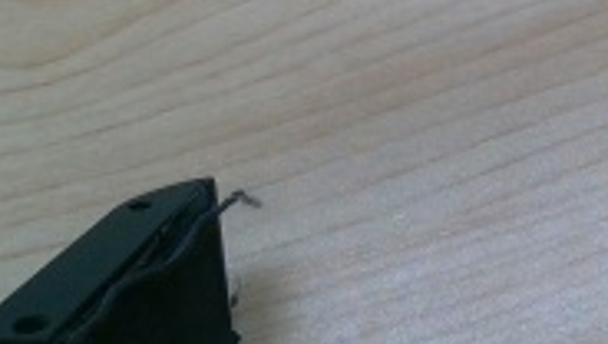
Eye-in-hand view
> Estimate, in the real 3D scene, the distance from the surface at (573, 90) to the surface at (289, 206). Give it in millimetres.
50 millimetres
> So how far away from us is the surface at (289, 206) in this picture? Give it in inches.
4.4 inches
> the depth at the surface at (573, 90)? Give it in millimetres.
113 millimetres
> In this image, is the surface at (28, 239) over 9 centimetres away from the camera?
Yes
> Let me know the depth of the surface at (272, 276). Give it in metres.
0.108 metres
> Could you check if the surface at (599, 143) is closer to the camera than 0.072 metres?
No
